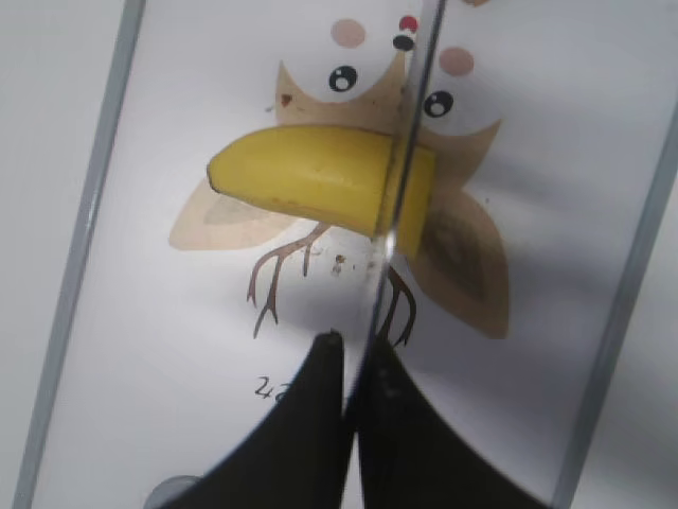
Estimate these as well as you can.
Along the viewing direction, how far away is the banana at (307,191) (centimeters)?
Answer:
18.0 cm
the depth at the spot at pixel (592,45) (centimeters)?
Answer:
19.7 cm
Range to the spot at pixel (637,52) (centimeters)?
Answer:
19.7 cm
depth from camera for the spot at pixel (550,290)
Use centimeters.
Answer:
20.4 cm
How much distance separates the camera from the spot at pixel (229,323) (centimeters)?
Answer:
21.0 cm
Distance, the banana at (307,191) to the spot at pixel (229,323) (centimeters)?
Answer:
6.8 cm
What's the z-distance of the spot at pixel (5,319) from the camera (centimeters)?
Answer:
21.9 cm
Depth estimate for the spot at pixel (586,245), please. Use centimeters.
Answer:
20.2 cm
